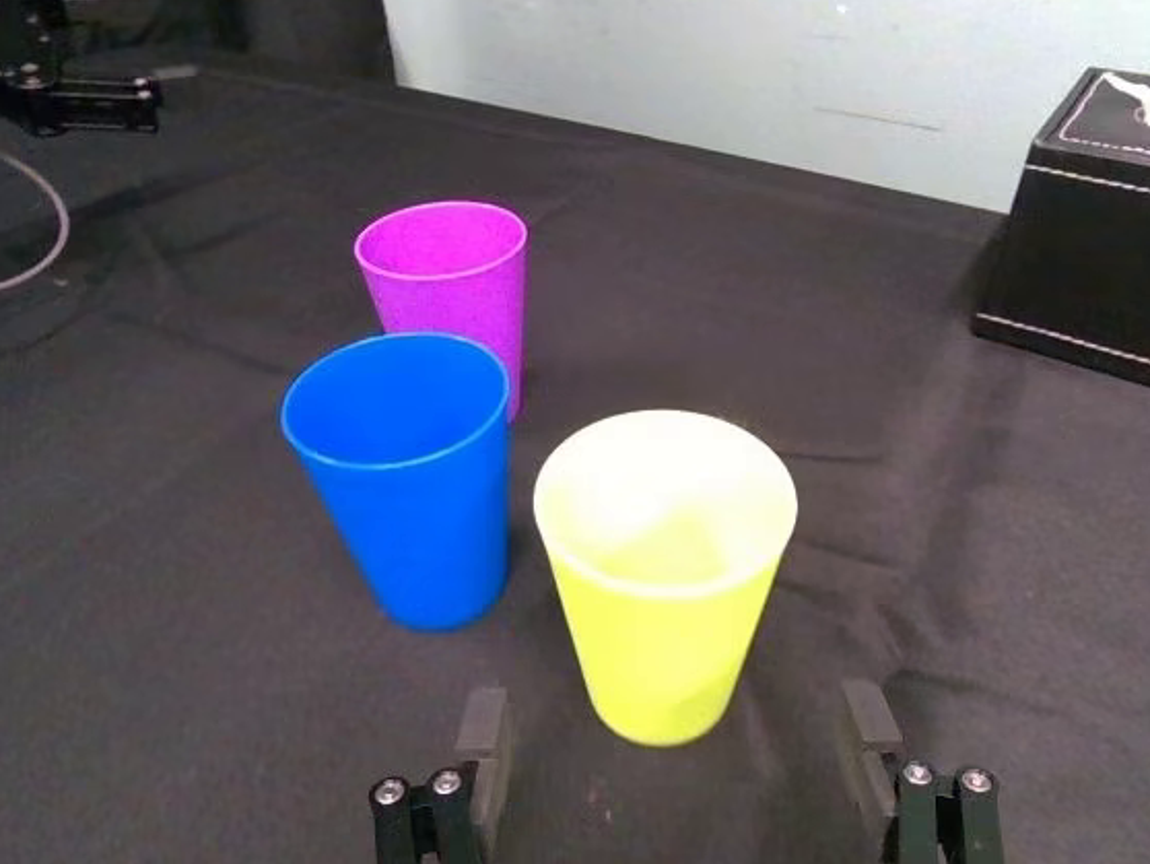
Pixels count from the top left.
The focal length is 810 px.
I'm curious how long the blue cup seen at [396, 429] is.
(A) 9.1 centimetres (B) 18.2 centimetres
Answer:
A
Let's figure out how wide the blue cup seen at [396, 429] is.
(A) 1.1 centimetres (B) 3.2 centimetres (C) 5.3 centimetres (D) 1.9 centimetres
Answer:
C
